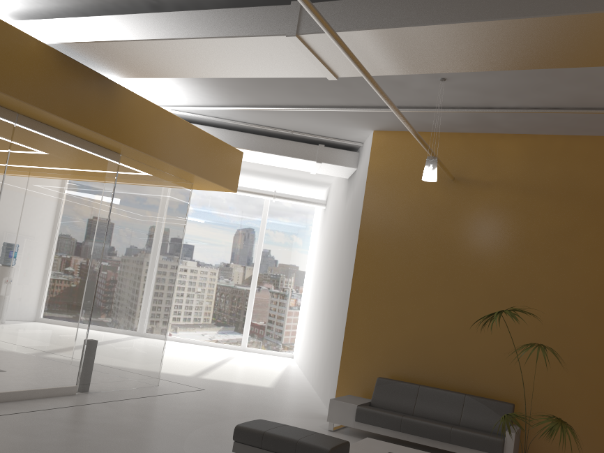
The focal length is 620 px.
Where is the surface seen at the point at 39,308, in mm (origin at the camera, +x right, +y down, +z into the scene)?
(-3200, 995, 7564)

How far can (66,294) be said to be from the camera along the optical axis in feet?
26.0

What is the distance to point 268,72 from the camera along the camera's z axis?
664 cm

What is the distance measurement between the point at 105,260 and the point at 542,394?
618 cm

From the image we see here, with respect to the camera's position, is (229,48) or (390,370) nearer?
(229,48)

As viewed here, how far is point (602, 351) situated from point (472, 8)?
5220 millimetres

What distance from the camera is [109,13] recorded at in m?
6.95

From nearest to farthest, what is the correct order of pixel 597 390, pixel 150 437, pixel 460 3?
pixel 460 3 < pixel 150 437 < pixel 597 390

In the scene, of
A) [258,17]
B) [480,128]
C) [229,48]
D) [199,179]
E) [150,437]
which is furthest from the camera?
[199,179]

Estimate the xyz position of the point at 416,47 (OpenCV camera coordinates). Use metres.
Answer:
(1.01, -1.58, 5.49)

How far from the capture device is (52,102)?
6863 millimetres

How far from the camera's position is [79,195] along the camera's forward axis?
7.99 meters

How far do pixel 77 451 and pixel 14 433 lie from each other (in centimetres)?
76

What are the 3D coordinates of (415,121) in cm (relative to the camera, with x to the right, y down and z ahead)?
(166, -154, 909)

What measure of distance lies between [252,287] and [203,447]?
10949mm

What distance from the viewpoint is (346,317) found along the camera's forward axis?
9.52m

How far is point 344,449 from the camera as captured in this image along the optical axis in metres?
5.84

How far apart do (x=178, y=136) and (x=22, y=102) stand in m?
2.65

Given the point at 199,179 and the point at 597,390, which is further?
the point at 199,179

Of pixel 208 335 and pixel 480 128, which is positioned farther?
pixel 208 335

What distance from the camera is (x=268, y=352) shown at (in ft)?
56.7

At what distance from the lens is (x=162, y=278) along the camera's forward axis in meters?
9.64

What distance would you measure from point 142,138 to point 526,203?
17.6 feet
